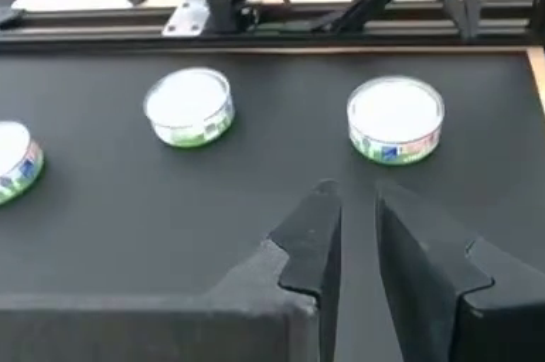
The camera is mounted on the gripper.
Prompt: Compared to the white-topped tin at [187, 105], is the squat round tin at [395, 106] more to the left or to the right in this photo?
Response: Right

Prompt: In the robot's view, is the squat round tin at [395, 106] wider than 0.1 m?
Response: No

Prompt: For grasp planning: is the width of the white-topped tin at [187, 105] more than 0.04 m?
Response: Yes

